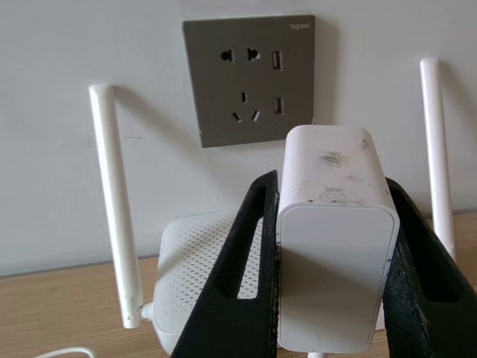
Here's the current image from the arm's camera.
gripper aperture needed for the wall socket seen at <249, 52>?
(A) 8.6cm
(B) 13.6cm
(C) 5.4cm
A
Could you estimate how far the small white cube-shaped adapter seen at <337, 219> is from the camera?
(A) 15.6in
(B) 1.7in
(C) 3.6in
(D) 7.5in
C
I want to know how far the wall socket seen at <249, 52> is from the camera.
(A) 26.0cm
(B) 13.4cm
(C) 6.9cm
A
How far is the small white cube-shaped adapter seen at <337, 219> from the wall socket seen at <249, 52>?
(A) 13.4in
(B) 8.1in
B
